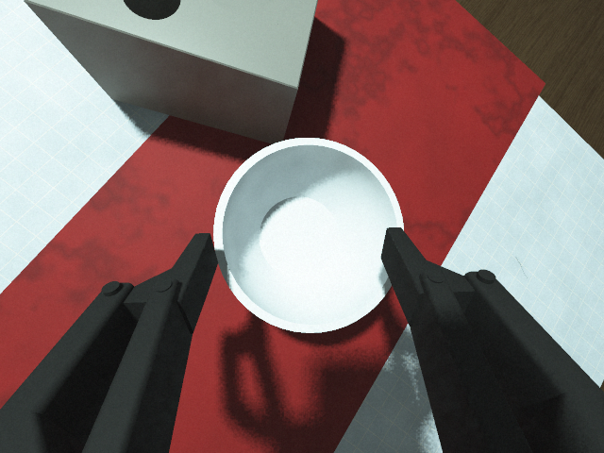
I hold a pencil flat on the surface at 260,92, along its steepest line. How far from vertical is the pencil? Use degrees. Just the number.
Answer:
0
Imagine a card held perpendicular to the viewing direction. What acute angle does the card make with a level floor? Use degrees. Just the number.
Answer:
13
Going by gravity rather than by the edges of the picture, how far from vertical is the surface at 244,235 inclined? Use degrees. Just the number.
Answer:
33
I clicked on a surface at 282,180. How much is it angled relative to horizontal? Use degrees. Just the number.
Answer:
57
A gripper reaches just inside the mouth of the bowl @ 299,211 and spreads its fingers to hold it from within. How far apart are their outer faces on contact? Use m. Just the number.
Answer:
0.086
